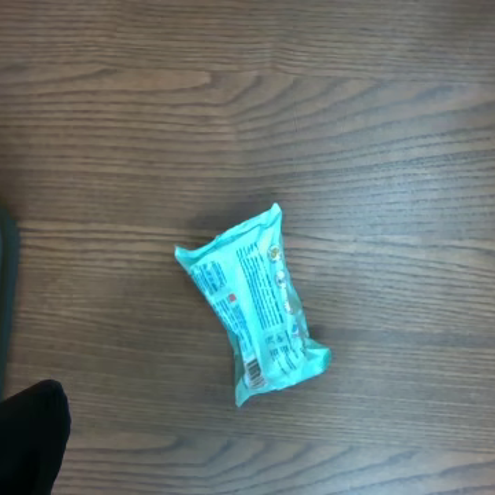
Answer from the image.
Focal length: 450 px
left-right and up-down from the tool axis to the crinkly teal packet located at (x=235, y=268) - Left: 1.6 inches, down: 3.1 inches.
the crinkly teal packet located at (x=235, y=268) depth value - 12.5 inches.
